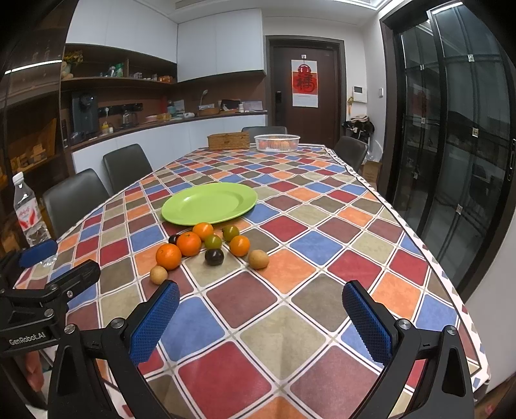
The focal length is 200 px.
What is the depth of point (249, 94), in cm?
204.7
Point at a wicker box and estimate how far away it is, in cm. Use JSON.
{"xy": [232, 140], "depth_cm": 112.4}
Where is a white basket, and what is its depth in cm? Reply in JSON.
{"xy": [274, 143], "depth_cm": 100.0}
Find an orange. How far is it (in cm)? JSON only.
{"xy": [167, 253], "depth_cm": 25.9}
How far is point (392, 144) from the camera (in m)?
1.571
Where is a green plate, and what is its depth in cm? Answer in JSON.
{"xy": [212, 202], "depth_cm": 46.5}
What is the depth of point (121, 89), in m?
1.245
